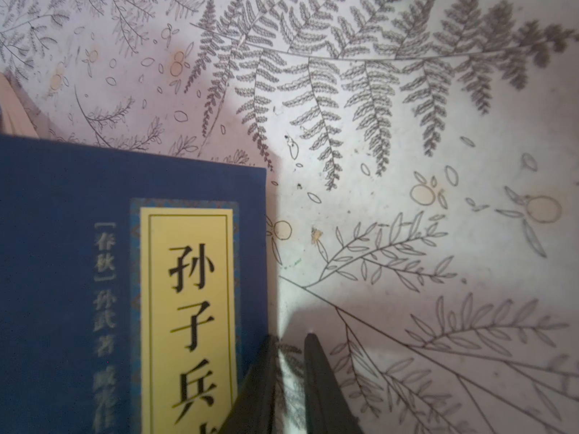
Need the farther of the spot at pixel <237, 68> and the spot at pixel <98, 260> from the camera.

My answer is the spot at pixel <237, 68>.

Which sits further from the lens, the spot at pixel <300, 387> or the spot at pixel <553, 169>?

Farther: the spot at pixel <300, 387>

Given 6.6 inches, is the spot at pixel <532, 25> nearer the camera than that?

yes

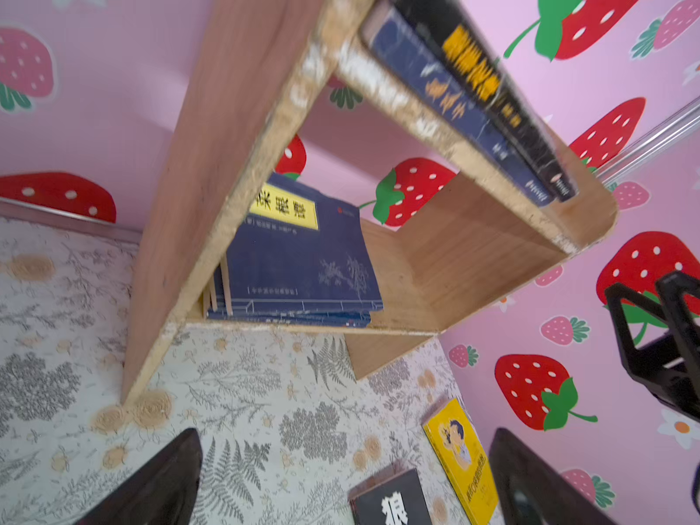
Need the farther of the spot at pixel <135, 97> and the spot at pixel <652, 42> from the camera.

My answer is the spot at pixel <652, 42>.

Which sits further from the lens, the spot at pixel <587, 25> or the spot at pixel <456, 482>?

Farther: the spot at pixel <456, 482>

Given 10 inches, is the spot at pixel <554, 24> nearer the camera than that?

no

